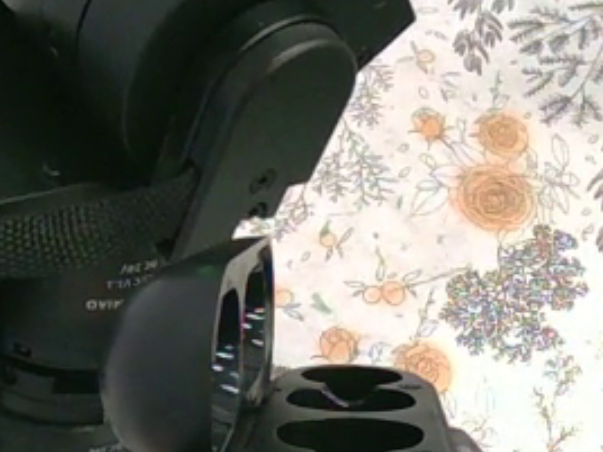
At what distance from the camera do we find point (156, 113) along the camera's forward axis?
188 millimetres

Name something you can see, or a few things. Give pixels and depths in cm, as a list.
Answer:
- dark wells (345, 432): 12.5 cm

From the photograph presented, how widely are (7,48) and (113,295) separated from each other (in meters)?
0.06

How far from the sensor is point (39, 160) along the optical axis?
0.20 m

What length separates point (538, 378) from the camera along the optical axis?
43.1 cm

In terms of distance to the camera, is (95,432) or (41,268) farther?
(95,432)

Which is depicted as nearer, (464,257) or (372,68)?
(464,257)

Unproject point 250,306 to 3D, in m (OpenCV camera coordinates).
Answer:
(-0.007, 0.011, 0.133)

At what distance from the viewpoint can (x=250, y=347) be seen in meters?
0.13

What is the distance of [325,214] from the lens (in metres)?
0.48

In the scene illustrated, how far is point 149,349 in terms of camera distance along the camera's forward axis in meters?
0.11

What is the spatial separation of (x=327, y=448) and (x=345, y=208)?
36.1 cm

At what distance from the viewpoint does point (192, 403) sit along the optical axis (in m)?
0.11

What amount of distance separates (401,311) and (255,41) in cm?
28.5

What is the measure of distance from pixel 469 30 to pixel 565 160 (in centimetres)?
10.0

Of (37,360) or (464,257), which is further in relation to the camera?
(464,257)

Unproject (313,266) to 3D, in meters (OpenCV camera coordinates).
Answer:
(0.007, 0.020, 0.462)

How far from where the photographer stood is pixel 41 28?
7.71 inches
